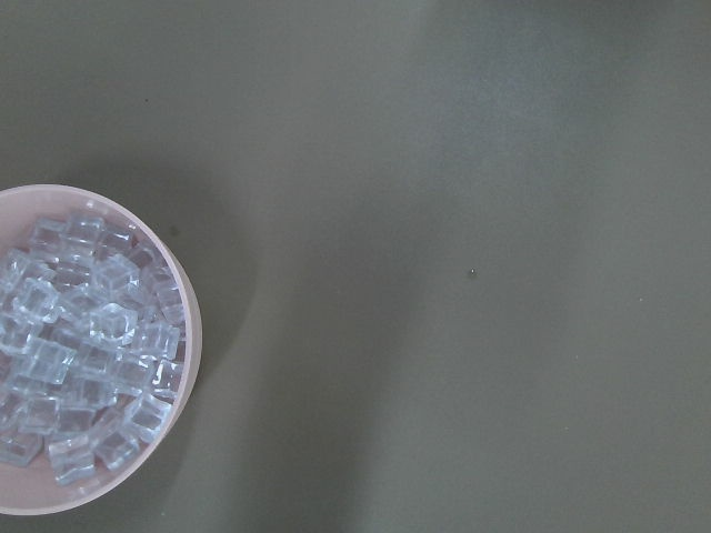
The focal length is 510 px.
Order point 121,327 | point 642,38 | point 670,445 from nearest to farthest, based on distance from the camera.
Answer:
1. point 121,327
2. point 670,445
3. point 642,38

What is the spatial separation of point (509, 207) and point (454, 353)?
120 mm

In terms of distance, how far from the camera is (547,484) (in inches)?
14.65

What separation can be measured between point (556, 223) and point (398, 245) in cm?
12.1

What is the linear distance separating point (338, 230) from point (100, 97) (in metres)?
0.231

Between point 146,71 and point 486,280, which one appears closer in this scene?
point 486,280

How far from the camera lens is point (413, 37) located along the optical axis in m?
0.416

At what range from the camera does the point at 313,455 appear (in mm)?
386

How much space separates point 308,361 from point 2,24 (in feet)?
1.293

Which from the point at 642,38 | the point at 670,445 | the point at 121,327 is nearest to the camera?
the point at 121,327

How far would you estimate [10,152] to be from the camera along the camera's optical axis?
42.9 cm

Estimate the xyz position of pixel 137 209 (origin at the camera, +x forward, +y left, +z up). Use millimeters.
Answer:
(417, 178, 45)

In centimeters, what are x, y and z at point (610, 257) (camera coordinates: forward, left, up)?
(38.6, -19.1, 0.6)

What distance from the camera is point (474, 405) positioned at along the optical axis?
382mm

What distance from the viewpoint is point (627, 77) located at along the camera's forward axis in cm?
40.1

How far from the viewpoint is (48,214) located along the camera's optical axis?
35.5cm

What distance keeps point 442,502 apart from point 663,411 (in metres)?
0.174

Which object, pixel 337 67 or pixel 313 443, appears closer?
pixel 313 443

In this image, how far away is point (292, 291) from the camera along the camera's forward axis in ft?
1.314

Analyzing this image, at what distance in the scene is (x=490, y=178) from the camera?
0.399m

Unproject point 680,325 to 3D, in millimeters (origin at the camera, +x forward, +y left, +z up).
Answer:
(378, -238, -45)

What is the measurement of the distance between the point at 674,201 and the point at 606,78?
0.358 feet

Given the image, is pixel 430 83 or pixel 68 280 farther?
pixel 430 83
